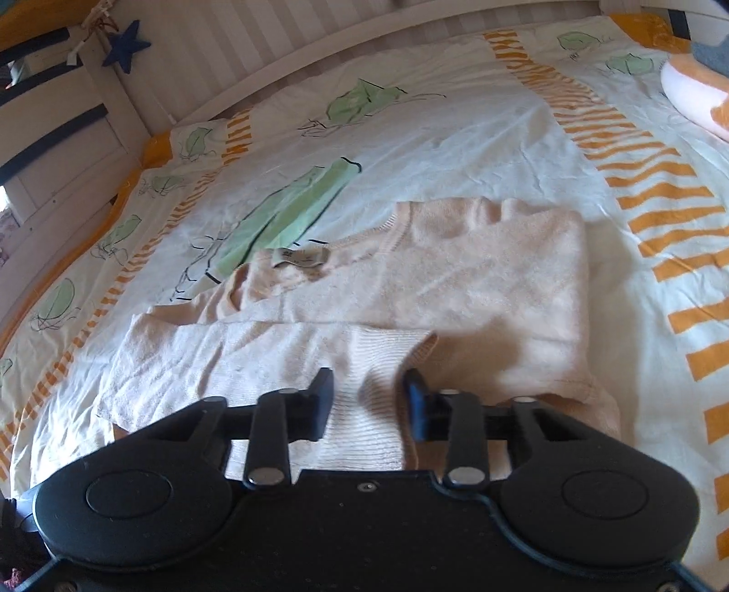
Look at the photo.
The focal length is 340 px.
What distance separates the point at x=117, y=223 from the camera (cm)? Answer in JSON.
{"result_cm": 80.1}
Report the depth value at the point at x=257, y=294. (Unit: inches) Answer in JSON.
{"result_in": 11.2}
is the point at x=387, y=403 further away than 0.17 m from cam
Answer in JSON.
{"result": false}
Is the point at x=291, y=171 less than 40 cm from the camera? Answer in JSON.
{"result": false}
